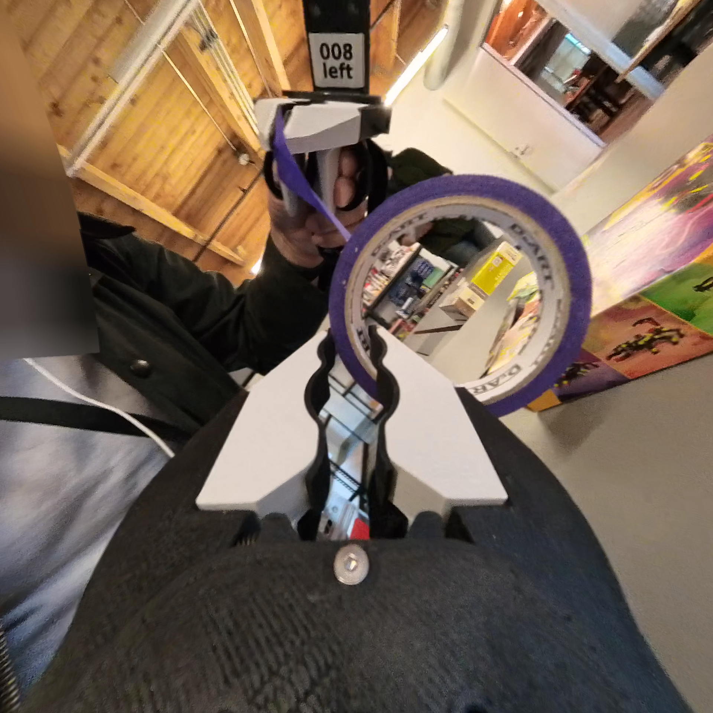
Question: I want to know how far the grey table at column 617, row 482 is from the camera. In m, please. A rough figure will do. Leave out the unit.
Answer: 0.13

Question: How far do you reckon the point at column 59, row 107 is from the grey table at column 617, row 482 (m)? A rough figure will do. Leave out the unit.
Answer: 3.14

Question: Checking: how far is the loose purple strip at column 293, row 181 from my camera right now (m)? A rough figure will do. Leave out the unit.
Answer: 0.14

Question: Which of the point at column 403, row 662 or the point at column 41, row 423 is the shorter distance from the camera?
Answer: point at column 403, row 662

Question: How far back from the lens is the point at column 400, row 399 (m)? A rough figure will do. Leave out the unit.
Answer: 0.09

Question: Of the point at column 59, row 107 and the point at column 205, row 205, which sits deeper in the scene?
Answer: point at column 205, row 205

